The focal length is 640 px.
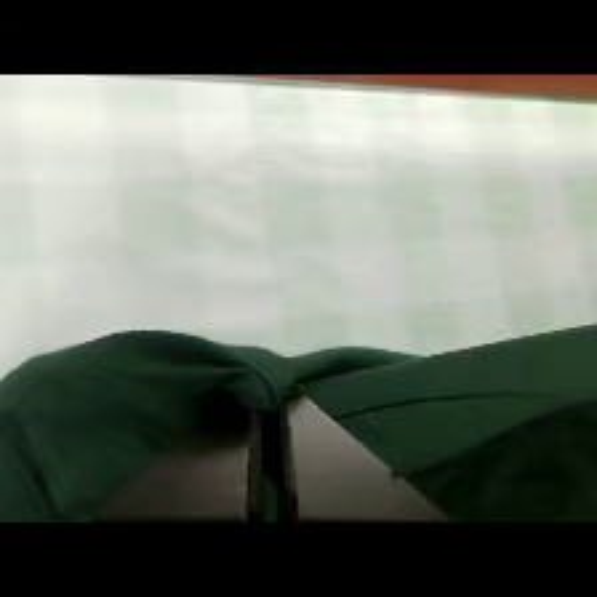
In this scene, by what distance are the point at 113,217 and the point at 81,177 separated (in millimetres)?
24

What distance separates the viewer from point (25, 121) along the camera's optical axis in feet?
0.985

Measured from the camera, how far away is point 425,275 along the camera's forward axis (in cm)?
38.3

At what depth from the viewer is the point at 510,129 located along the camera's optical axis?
436mm

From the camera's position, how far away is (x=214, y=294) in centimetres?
32.4

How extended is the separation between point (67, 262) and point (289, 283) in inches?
4.47

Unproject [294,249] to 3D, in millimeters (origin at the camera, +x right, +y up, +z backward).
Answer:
(9, 32, -348)

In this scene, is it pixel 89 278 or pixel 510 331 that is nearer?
pixel 89 278

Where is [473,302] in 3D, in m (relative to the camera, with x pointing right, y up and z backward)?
(0.120, 0.004, -0.394)

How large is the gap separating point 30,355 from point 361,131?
0.226 m

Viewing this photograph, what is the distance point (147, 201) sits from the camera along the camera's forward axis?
0.319m

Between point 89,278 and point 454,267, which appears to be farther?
point 454,267

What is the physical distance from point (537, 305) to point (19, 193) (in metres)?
0.316

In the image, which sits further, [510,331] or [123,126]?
[510,331]

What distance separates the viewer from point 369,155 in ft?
1.253

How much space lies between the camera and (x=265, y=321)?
333 millimetres

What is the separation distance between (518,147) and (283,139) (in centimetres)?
17.9

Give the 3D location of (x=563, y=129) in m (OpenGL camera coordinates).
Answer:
(0.205, 0.129, -0.459)

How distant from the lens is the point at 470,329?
1.278 ft

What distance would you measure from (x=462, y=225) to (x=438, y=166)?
0.131 feet

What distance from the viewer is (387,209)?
1.247 feet
